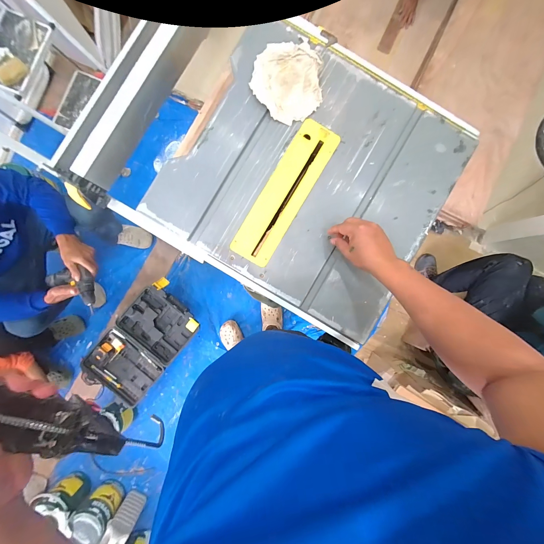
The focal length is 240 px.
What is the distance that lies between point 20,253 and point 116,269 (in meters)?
0.400

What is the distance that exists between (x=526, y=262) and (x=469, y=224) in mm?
453

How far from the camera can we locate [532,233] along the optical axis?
134.8cm

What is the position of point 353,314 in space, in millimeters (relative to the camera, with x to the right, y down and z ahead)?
(185, 97, 555)

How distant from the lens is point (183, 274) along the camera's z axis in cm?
138.2

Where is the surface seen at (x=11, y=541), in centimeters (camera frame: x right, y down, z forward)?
(-23.4, 24.2, 21.9)

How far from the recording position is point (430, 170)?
22.24 inches

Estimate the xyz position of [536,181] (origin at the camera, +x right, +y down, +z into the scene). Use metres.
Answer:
(1.637, -0.562, 1.507)

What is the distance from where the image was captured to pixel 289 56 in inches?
21.59

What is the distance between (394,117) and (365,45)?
45.84 inches

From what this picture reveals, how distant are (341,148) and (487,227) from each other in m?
1.531

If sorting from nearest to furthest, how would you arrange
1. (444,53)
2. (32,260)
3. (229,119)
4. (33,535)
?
(33,535) < (229,119) < (32,260) < (444,53)

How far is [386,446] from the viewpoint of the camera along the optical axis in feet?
0.555

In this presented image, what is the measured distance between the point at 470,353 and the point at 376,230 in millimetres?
233

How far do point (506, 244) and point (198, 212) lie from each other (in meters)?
1.846

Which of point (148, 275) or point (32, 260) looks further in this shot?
point (148, 275)

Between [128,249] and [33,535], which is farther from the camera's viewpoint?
[128,249]

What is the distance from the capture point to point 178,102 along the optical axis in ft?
4.756

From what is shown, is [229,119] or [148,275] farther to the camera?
[148,275]

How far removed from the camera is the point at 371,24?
4.116 feet

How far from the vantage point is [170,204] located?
1.814 feet

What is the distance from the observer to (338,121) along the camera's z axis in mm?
561

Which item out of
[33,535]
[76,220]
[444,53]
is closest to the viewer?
[33,535]
